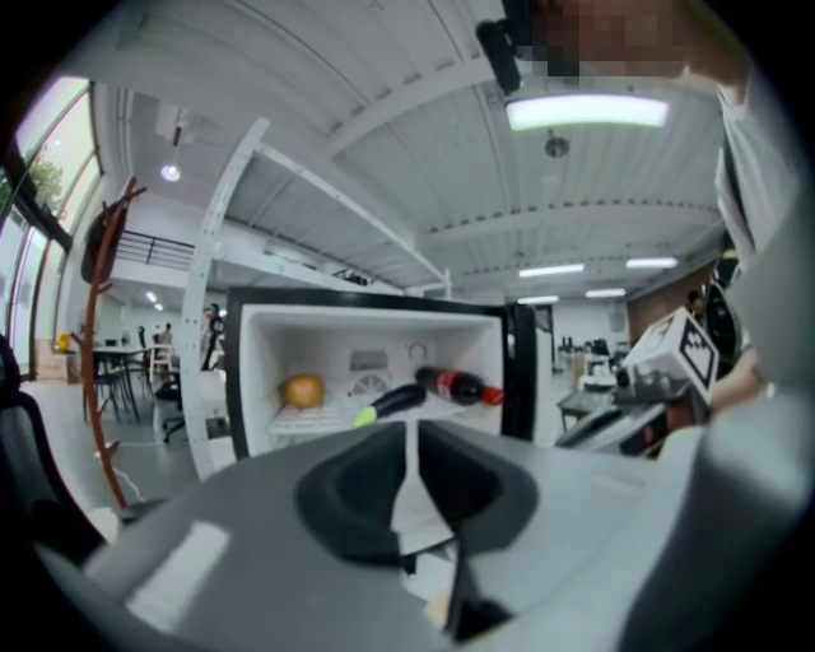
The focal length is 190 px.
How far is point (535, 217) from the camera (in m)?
2.058
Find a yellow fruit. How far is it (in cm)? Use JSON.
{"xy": [303, 390], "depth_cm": 28.0}
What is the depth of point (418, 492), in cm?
37.6
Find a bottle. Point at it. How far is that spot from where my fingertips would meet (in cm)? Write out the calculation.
Where the fingertips would meet: at (422, 413), depth ≈ 11.0 cm
Bottle: at (462, 387), depth ≈ 30.5 cm
Forward = object depth - fingertip depth = 30.5 - 11.0 = 19.5 cm
Right of the fingertips ≈ 8.1 cm
Down from the fingertips ≈ 5.1 cm
Distance = sqrt(forward^2 + right^2 + down^2) = sqrt(19.5^2 + 8.1^2 + 5.1^2) = 21.7 cm
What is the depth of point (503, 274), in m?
4.097
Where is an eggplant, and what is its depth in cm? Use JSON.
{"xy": [405, 397], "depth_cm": 30.0}
